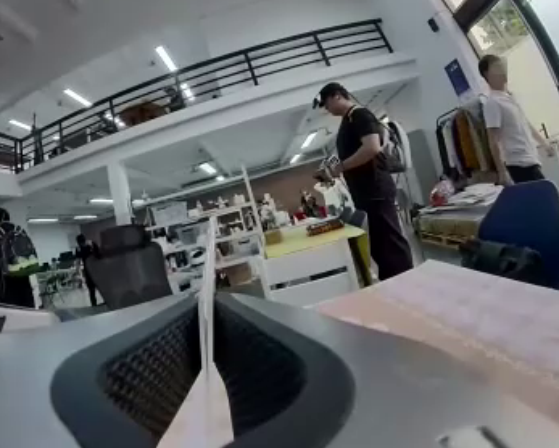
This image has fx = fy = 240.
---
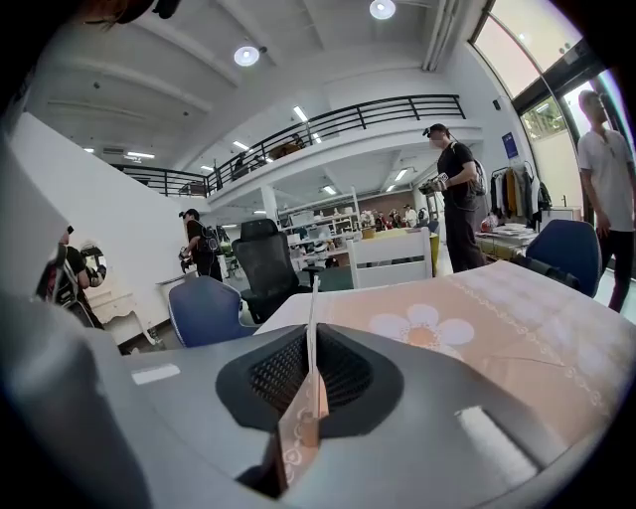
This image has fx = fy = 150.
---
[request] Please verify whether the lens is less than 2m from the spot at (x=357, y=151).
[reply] nope
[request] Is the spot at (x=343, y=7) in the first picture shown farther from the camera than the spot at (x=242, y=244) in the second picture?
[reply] yep
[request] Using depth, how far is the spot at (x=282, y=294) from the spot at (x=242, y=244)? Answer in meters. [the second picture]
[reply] 0.6
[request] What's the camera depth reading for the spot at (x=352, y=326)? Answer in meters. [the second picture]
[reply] 0.3
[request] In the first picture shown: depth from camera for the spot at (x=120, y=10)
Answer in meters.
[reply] 3.1
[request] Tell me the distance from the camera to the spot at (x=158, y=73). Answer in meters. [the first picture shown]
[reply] 5.5
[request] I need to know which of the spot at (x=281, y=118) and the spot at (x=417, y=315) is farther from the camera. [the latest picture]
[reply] spot at (x=281, y=118)
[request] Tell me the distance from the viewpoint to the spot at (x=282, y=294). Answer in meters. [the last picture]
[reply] 1.3
